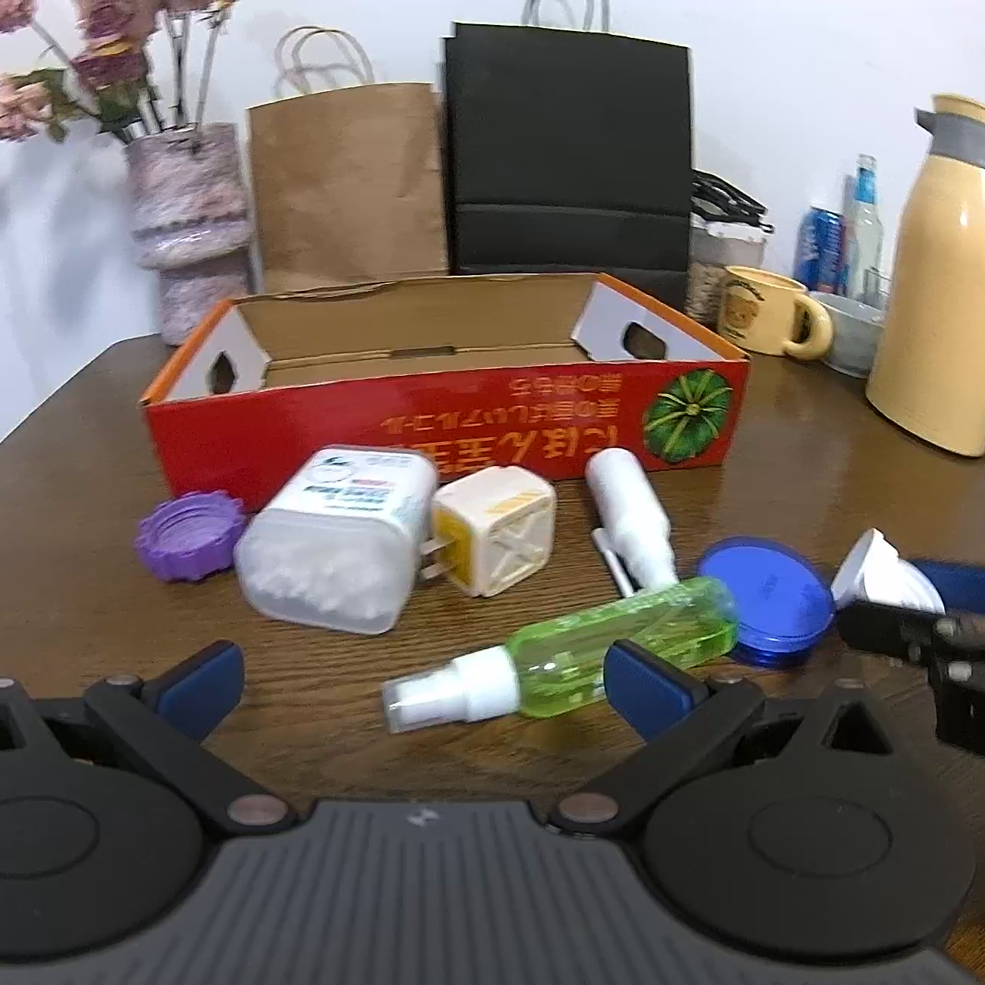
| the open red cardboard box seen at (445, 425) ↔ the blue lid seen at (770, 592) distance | 17.3 cm |
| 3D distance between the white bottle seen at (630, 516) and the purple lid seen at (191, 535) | 20.3 cm |
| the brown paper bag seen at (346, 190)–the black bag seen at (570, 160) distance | 23.5 cm |
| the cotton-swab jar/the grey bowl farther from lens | The grey bowl |
